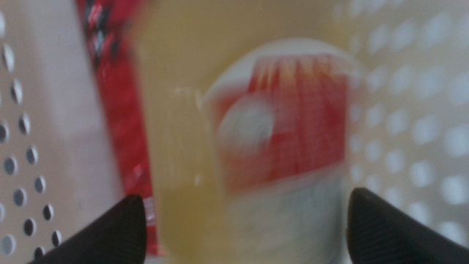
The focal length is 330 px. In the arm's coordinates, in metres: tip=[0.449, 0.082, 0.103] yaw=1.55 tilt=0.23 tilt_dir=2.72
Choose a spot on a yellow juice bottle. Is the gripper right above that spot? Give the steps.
Yellow juice bottle: pixel (249, 139)
Spot straight below the gripper: (231, 158)
Gap right in the image ≈ 0.011 m
Gap up in the image ≈ 0.011 m
Image right, in the arm's axes = (cos(yaw), sin(yaw)) = (cos(1.55), sin(1.55)) = (0.021, 1.000)
Image up, in the arm's axes = (-sin(yaw), cos(yaw)) = (-1.000, 0.021)
Move = gap right × image right + gap up × image up = 0.011 × (0.021, 1.000) + 0.011 × (-1.000, 0.021) = (-0.011, 0.011) m
New position = tip + move = (0.449, 0.082) + (-0.011, 0.011) = (0.438, 0.093) m
Length of the move = √((-0.011)² + 0.011²) = 0.016 m
Lined up (within 0.02 m)? 0.016 < 0.02, so yes
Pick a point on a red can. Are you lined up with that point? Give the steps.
Red can: pixel (110, 95)
Spot straight below the gripper: (231, 158)
Gap right in the image ≈ -0.069 m
Gap up in the image ≈ 0.041 m
Image right, in the arm's axes = (cos(yaw), sin(yaw)) = (cos(1.55), sin(1.55)) = (0.021, 1.000)
Image up, in the arm's axes = (-sin(yaw), cos(yaw)) = (-1.000, 0.021)
Move = gap right × image right + gap up × image up = -0.069 × (0.021, 1.000) + 0.041 × (-1.000, 0.021) = (-0.042, -0.068) m
New position = tip + move = (0.449, 0.082) + (-0.042, -0.068) = (0.407, 0.014) m
Length of the move = √((-0.042)² + (-0.068)²) = 0.080 m
Lined up (within 0.02 m)? 0.080 ≥ 0.02, so no
